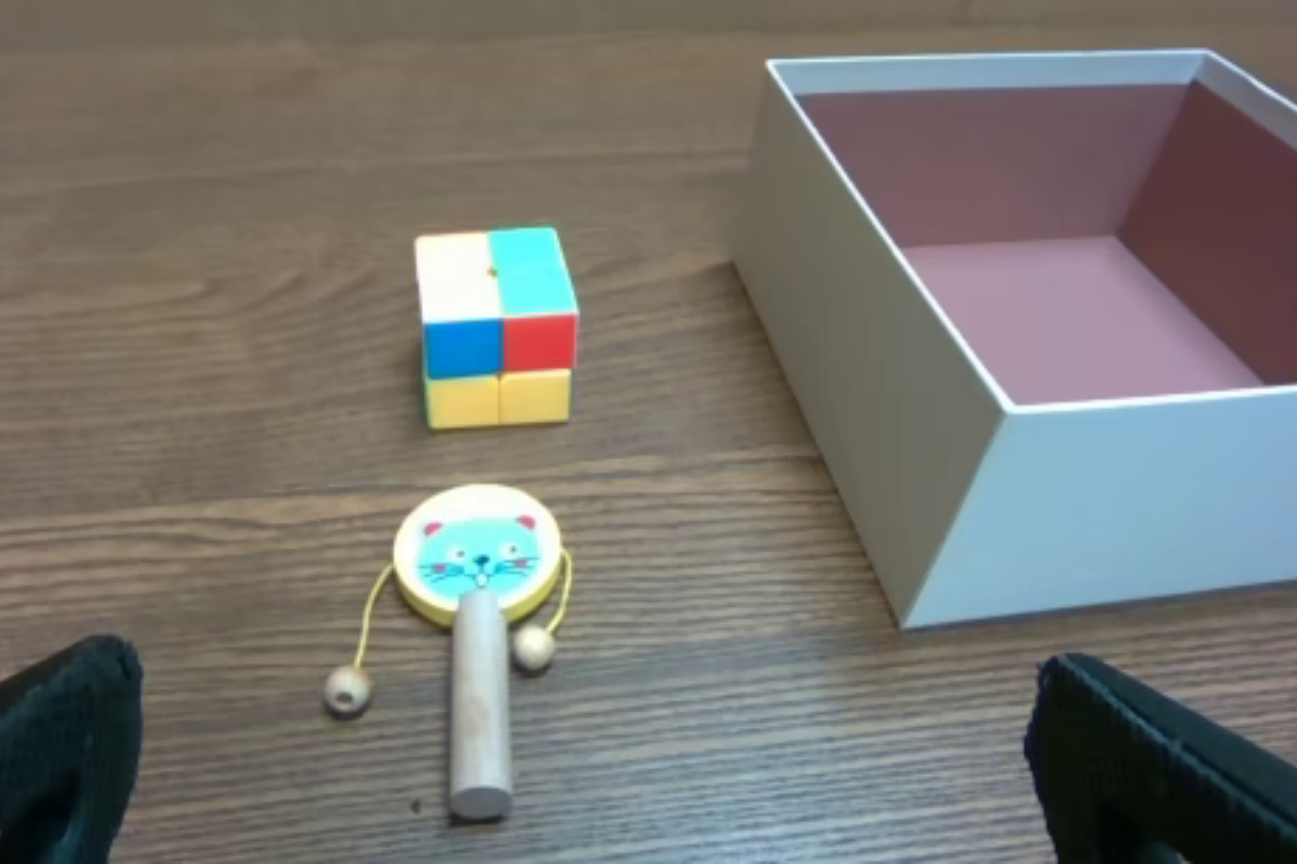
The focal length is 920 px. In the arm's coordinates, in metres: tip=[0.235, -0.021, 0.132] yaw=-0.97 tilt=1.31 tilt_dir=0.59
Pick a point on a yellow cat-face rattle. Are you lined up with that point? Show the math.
Yellow cat-face rattle: at (479, 564)
Where the gripper would land, going straight down: below the picture
Offset right in the picture ≈ -0.025 m
Offset up in the picture ≈ 0.113 m
Picture right, in the arm's axes = (cos(yaw), sin(yaw)) = (cos(-0.97), sin(-0.97)) = (0.565, -0.825)
Picture up, in the arm's axes = (-sin(yaw), cos(yaw)) = (0.825, 0.565)
Move = offset right × picture right + offset up × picture up = -0.025 × (0.565, -0.825) + 0.113 × (0.825, 0.565) = (0.079, 0.084) m
New position = tip + move = (0.235, -0.021) + (0.079, 0.084) = (0.314, 0.063) m
Distance to move = √(0.079² + 0.084²) = 0.115 m
Lined up (within 0.02 m)? 0.115 ≥ 0.02, so no
